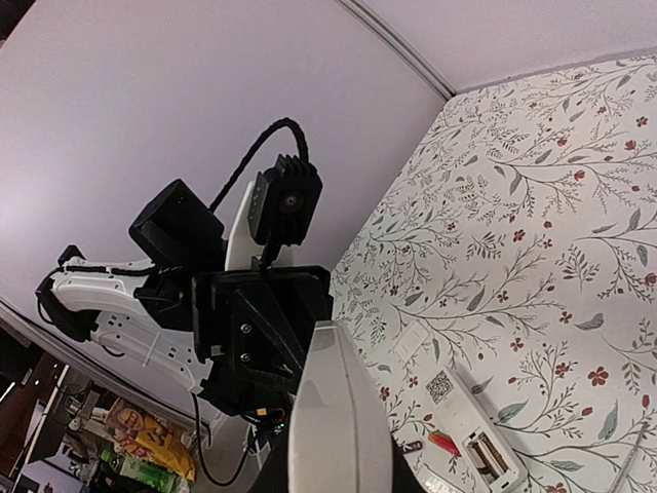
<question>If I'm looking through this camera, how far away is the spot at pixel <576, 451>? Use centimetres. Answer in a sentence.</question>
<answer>The depth is 18.7cm.</answer>
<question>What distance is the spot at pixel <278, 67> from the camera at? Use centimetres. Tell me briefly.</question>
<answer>Roughly 66.6cm.</answer>
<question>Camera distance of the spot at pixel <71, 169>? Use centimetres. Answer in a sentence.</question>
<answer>That's 56.6cm.</answer>
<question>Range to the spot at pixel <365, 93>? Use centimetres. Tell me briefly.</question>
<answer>Estimated at 73.6cm.</answer>
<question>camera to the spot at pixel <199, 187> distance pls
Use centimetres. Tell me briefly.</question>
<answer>66.0cm or so.</answer>
